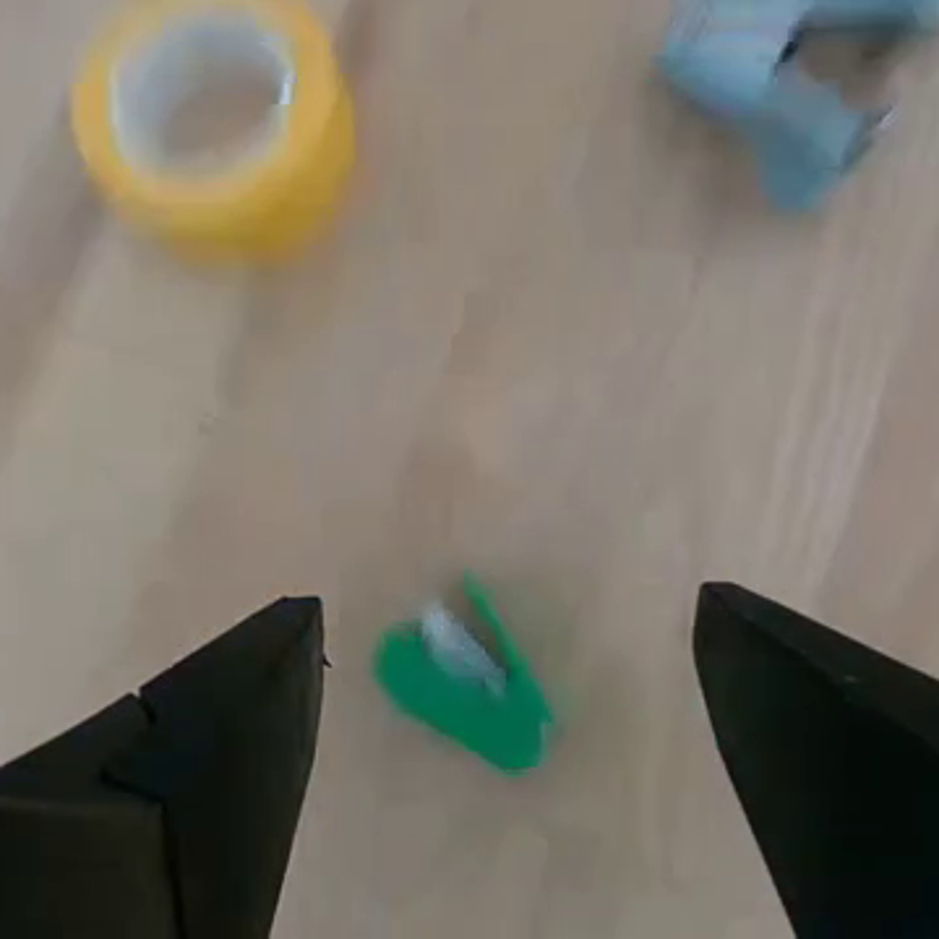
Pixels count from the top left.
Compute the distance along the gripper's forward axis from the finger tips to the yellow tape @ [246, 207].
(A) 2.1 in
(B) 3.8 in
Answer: (B)
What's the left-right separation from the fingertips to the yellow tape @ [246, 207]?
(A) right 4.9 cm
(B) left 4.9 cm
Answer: (B)
